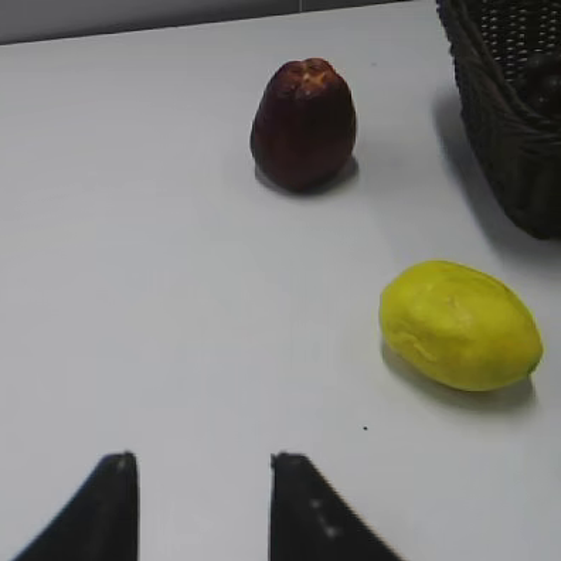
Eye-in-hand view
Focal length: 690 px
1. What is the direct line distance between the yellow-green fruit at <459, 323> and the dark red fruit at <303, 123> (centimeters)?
16.9 cm
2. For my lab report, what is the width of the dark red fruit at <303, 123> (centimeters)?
6.6 cm
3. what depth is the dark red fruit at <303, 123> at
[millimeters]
434 mm
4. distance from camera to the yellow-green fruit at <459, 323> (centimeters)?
33.2 cm
